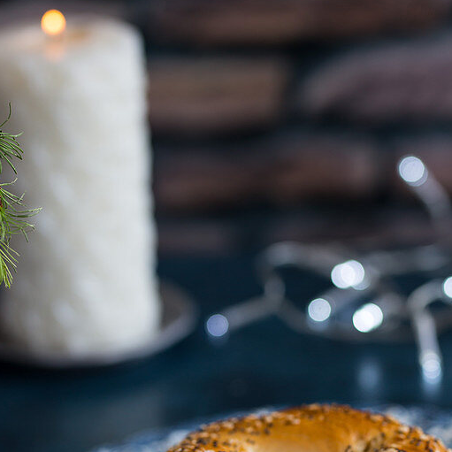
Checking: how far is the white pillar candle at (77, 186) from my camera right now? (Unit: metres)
0.76
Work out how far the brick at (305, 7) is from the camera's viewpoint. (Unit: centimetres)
106
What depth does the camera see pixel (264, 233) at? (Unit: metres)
1.15
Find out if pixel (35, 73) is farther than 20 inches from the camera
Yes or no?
yes
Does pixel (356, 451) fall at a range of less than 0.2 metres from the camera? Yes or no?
no
